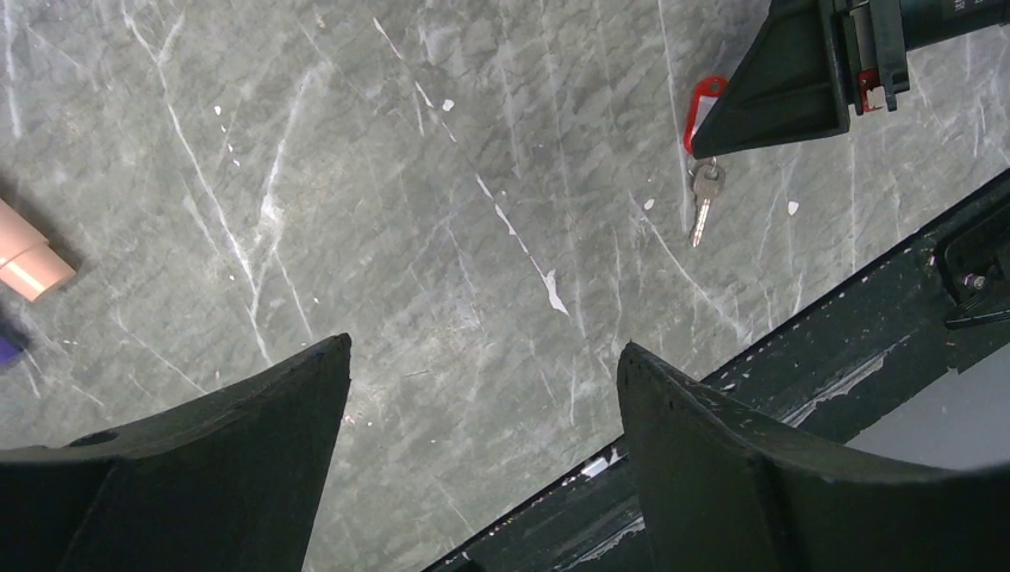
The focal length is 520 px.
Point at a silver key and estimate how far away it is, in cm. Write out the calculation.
Location: (710, 179)
Edges: (690, 241), (713, 165)
Size in the image = √((713 − 690)² + (241 − 165)²) = 79 px
Physical size ≈ 5.2 cm
Distance = focal length × physical size ÷ size in the image = 520 × 5.2 ÷ 79 = 34.2 cm
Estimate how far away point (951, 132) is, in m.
0.362
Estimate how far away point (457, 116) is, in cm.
30.6
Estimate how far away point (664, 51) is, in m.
0.317
